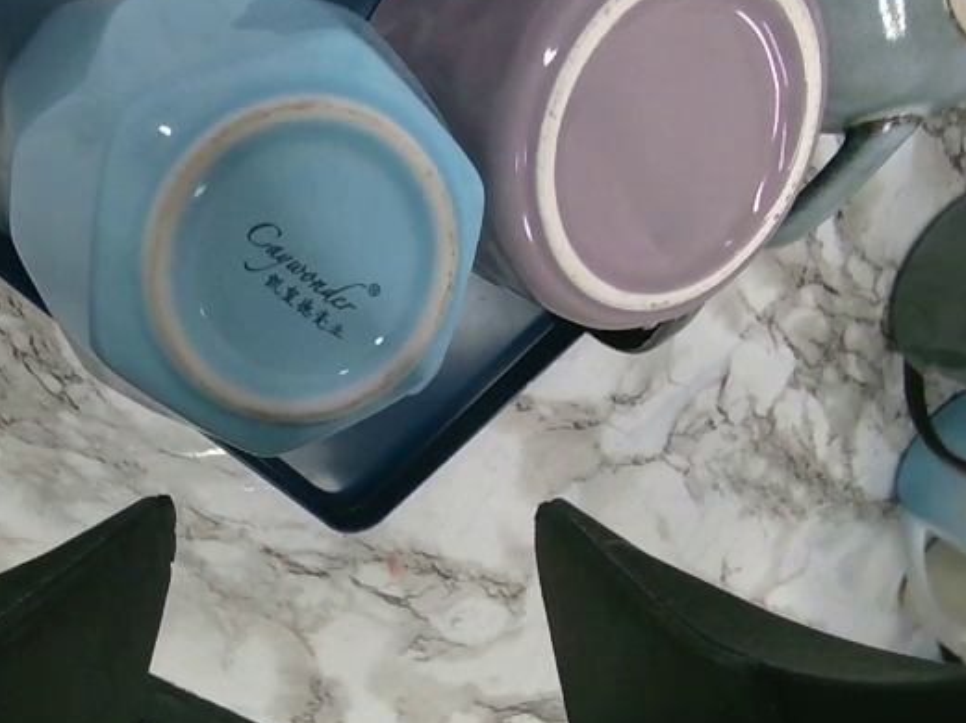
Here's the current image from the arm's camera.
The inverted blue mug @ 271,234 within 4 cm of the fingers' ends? no
